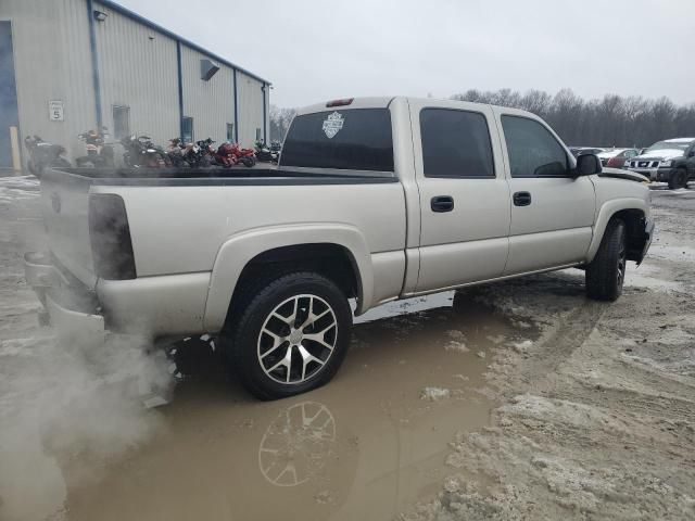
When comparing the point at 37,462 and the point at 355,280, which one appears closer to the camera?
the point at 37,462

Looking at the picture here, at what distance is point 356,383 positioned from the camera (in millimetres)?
3197

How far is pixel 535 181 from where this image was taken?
3975mm

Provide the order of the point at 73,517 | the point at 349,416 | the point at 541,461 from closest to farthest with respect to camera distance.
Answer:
the point at 73,517
the point at 541,461
the point at 349,416

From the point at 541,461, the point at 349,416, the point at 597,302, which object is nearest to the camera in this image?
the point at 541,461

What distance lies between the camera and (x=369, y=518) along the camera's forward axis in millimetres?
2023

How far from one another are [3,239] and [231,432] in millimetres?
6014

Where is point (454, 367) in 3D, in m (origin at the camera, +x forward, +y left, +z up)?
(3.45, -0.74, -0.74)

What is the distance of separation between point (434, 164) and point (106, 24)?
8.88 m

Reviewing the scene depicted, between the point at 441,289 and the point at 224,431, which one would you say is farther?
the point at 441,289

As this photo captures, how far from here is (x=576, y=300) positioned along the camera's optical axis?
4.98m

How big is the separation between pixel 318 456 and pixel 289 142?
2729mm

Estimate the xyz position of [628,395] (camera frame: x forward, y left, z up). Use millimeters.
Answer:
(3016, -1701, -819)

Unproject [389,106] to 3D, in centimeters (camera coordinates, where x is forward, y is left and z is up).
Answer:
(332, -28, 103)

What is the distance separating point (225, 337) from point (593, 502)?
193 centimetres

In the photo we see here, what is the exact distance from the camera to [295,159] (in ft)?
13.7

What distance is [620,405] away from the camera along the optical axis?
114 inches

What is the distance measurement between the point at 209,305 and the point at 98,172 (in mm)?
1246

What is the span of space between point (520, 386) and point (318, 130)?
2.39 meters

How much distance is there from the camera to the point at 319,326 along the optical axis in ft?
9.86

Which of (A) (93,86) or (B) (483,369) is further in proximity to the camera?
(A) (93,86)

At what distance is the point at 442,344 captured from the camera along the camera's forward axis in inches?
152

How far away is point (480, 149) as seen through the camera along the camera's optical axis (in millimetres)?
3703
